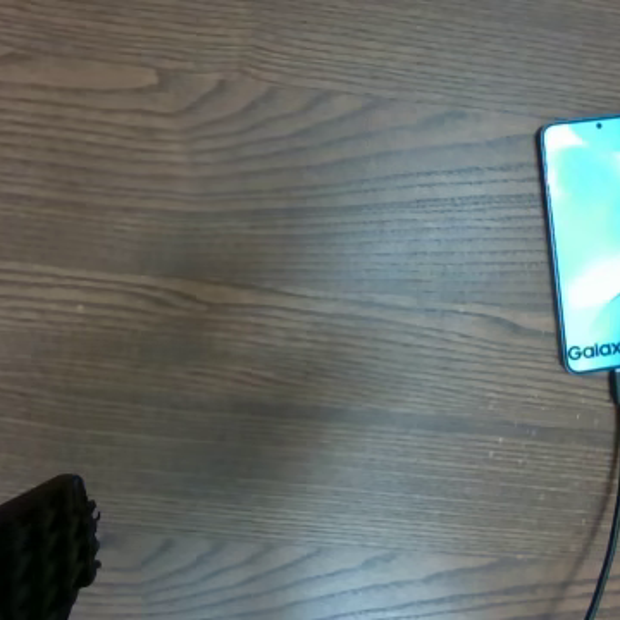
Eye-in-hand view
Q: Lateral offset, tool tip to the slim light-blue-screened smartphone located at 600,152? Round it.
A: 15 centimeters to the right
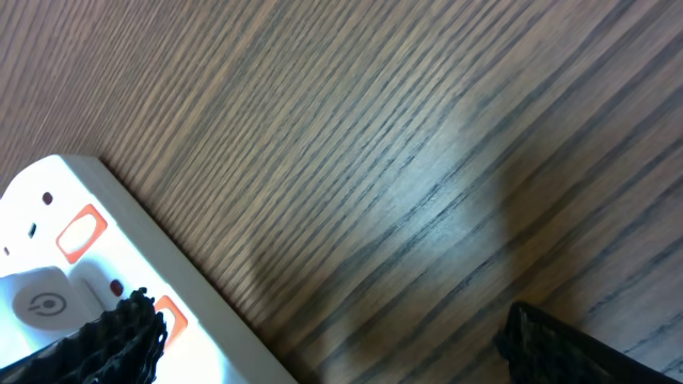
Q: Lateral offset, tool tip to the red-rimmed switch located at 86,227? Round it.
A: 10 centimeters to the left
